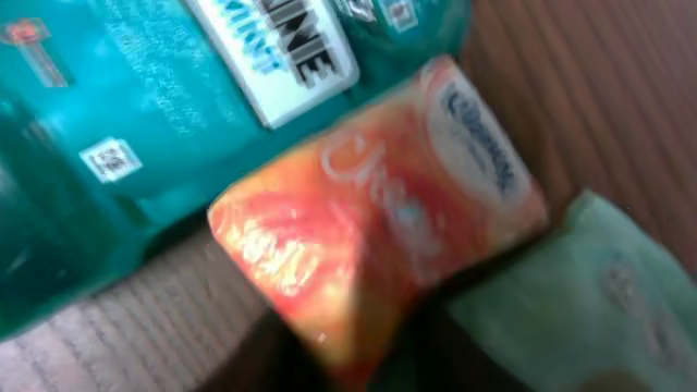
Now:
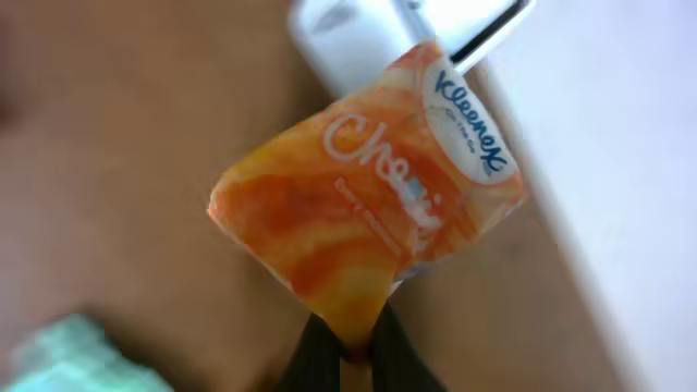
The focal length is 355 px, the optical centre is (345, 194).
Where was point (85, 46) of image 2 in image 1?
out of view
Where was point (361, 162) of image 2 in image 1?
moved
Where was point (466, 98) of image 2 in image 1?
moved
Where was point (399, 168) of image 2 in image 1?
moved
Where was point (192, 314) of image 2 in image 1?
[668, 232]
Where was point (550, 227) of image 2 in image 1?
out of view
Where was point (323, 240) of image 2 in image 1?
moved
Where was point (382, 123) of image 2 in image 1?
moved
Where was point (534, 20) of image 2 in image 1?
out of view
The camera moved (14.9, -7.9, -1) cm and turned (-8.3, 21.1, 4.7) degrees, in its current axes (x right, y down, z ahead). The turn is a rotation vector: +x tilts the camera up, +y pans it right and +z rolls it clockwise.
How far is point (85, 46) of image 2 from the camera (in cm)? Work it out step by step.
Same point in image 1: out of view, so can't triangulate
Depth by eye ≈ 15.9 cm
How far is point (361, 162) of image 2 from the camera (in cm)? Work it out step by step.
Same point in image 1: it moved, so can't triangulate
Depth by eye ≈ 8.2 cm
